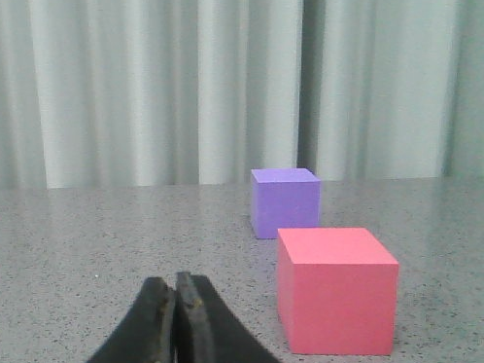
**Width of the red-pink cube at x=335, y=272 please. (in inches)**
3.0 inches

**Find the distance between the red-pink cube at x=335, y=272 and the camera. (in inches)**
10.9 inches

